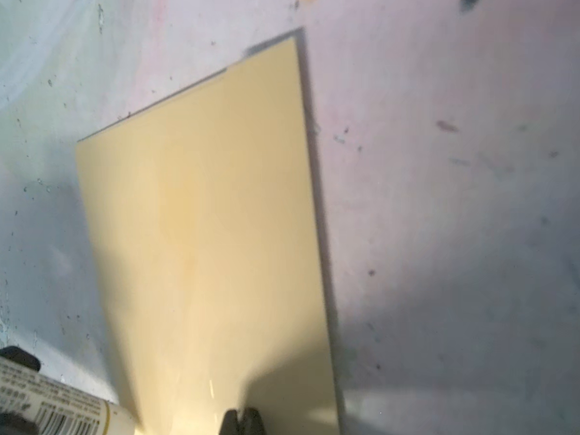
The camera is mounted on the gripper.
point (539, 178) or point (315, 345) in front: Point (539, 178).
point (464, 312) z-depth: 7.2 cm.
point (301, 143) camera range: 8.3 cm.
